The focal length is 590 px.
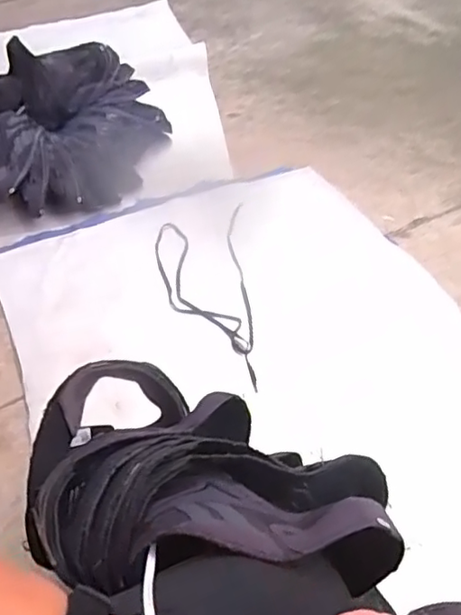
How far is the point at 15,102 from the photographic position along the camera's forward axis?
4.368 ft

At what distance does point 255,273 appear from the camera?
1.196 m

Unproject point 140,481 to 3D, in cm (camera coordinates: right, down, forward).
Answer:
(-7.7, 15.0, 50.5)

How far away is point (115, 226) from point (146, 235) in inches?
3.44

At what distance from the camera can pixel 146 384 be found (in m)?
0.702

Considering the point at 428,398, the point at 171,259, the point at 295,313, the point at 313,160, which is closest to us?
the point at 428,398

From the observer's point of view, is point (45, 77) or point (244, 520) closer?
point (244, 520)

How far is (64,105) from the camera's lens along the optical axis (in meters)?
1.317

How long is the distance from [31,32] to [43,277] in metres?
1.438

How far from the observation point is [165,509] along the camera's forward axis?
1.522 ft

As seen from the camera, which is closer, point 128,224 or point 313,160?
point 128,224

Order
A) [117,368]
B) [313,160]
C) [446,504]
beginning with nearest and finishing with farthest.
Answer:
[117,368]
[446,504]
[313,160]

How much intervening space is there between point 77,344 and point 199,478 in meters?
0.622

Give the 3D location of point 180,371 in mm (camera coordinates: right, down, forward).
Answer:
(-84, 108, 1002)

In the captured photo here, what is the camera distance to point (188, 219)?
51.77 inches

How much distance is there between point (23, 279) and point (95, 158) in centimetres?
33.4

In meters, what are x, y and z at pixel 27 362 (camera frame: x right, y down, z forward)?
(-0.359, 0.097, 1.049)

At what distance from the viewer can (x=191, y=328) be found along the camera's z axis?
42.14 inches

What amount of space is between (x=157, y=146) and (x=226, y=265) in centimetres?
46.8

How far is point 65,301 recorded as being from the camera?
1.153m

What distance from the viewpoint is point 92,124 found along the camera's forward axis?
1363mm

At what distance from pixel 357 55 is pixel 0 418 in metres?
1.578
